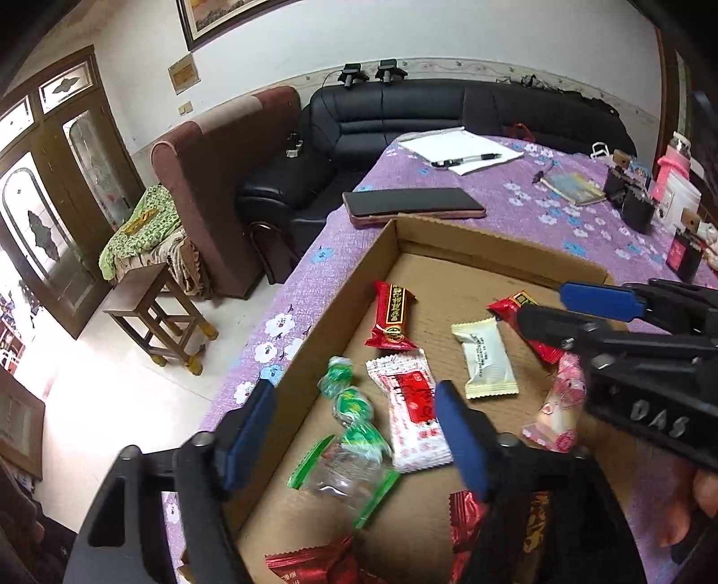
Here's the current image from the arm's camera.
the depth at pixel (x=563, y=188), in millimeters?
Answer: approx. 302mm
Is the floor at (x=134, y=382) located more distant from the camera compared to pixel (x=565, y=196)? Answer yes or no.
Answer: yes
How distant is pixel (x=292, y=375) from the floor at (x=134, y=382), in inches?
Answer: approx. 64in
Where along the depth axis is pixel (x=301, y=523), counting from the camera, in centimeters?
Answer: approx. 12cm
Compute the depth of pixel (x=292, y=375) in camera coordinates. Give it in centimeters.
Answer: approx. 15cm
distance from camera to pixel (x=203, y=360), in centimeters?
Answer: approx. 119cm
